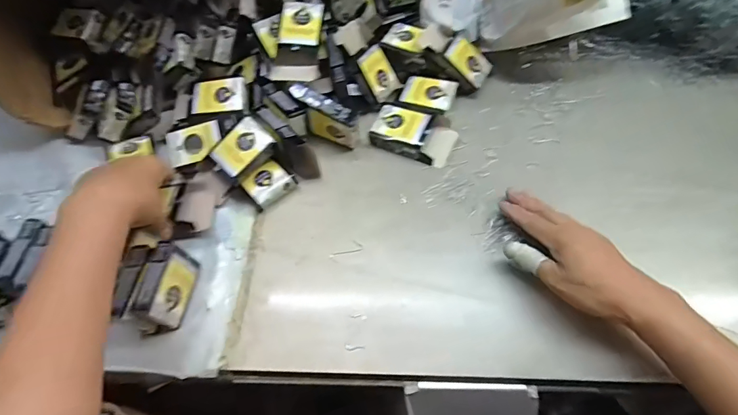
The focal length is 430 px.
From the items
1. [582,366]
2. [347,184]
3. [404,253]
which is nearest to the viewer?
[582,366]

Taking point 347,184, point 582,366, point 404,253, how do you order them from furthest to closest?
point 347,184 → point 404,253 → point 582,366

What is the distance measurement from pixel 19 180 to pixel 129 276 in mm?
299

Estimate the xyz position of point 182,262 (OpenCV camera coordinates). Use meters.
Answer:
(-0.189, 0.056, 0.429)

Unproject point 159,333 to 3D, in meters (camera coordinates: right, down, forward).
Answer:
(-0.209, 0.126, 0.424)

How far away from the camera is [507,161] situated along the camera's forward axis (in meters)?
0.51

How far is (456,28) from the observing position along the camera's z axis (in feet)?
1.91

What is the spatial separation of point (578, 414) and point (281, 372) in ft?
2.56

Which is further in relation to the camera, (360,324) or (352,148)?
(352,148)

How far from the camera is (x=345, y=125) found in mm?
492

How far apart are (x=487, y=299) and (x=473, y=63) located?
0.31m

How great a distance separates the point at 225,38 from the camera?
560 millimetres

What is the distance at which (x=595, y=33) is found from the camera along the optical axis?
59.7 centimetres

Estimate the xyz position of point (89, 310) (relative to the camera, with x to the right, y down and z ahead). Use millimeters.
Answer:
(-196, 72, 298)

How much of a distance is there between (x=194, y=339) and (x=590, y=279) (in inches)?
14.79

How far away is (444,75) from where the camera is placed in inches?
21.96

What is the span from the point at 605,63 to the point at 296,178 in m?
0.43

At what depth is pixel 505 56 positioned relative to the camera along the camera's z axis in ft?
1.94

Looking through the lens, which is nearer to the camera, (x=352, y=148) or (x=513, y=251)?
(x=513, y=251)

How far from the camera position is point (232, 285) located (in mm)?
451

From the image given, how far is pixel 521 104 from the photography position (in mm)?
542

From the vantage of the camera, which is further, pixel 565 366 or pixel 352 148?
pixel 352 148

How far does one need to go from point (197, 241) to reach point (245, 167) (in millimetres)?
97
